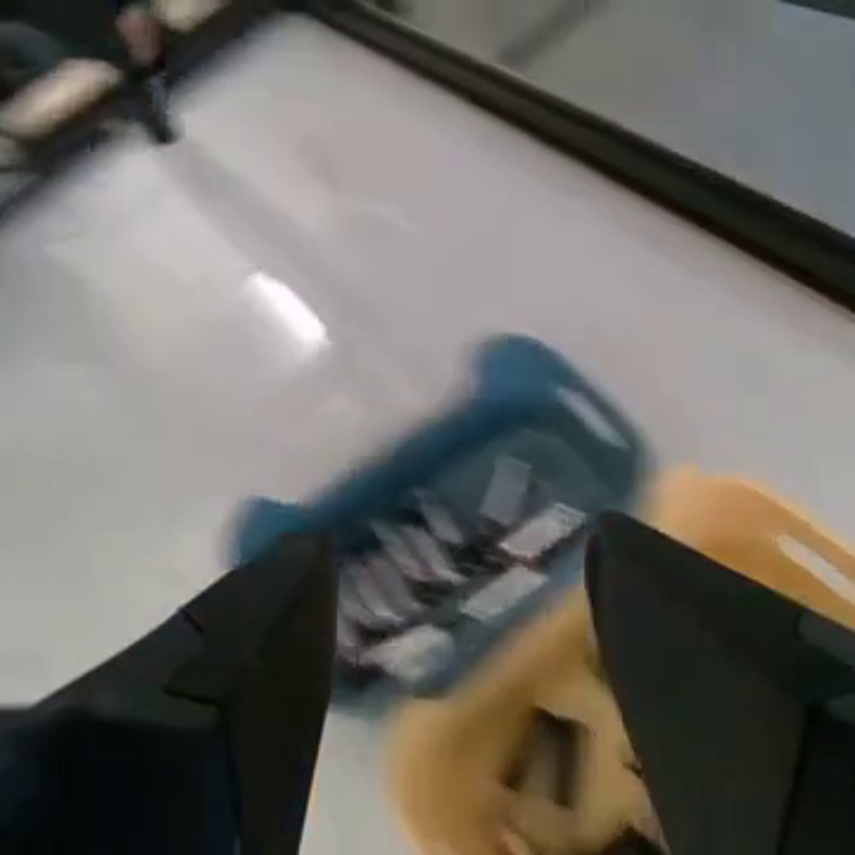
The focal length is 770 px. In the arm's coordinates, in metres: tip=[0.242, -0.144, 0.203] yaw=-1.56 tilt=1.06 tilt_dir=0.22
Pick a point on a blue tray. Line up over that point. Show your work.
Blue tray: at (533, 414)
Going straight down, the gripper lands at: (625, 823)
Error right in the picture ≈ -0.008 m
Error up in the picture ≈ 0.159 m
Picture right, in the arm's axes = (cos(yaw), sin(yaw)) = (cos(-1.56), sin(-1.56)) = (0.011, -1.000)
Picture up, in the arm's axes = (-sin(yaw), cos(yaw)) = (1.000, 0.011)
Move = error right * picture right + error up * picture up = -0.008 * (0.011, -1.000) + 0.159 * (1.000, 0.011) = (0.159, 0.010) m
New position = tip + move = (0.242, -0.144) + (0.159, 0.010) = (0.401, -0.134) m
Length of the move = sqrt(0.159^2 + 0.010^2) = 0.159 m
Lined up to begin with (within 0.02 m)? 0.159 >= 0.02, so no
